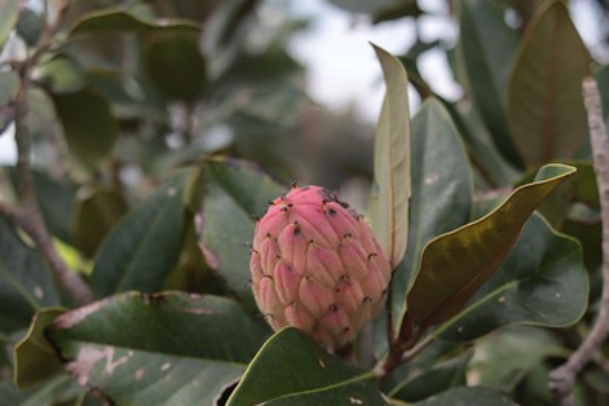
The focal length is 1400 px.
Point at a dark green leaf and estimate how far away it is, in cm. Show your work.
Location: (159, 352)
Edges: (51, 340), (252, 357)
Size in pixels = sqrt((252 - 51)**2 + (357 - 340)**2) = 202 px
Actual size ~ 8.5 cm
Distance from the camera = focal length * actual size / size in pixels = 1400 * 8.5 / 202 = 58.9 cm
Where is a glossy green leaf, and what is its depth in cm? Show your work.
Location: (432, 190)
Edges: (398, 326), (441, 102)
Size in pixels = sqrt((441 - 398)**2 + (326 - 102)**2) = 228 px
Actual size ~ 10.2 cm
Distance from the camera = focal length * actual size / size in pixels = 1400 * 10.2 / 228 = 62.6 cm
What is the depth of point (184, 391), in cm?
58.6
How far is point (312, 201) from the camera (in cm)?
55.6
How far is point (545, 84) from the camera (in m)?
0.730
